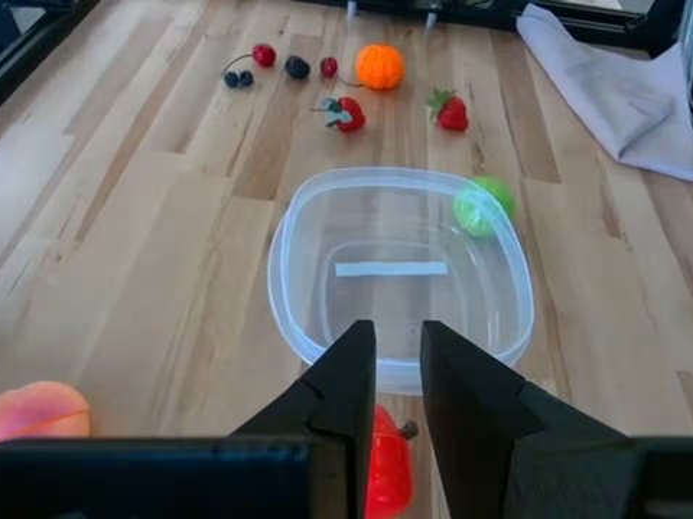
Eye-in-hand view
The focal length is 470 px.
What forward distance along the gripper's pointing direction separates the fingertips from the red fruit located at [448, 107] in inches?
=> approx. 15.7 inches
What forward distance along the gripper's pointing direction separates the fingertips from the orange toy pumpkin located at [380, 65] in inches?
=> approx. 17.2 inches
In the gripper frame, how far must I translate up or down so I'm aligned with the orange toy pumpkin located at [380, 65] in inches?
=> up by 3.3 inches
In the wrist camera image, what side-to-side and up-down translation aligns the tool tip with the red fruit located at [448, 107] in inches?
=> right by 2.9 inches, up by 1.7 inches
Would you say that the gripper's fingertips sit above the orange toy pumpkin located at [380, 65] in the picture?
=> no
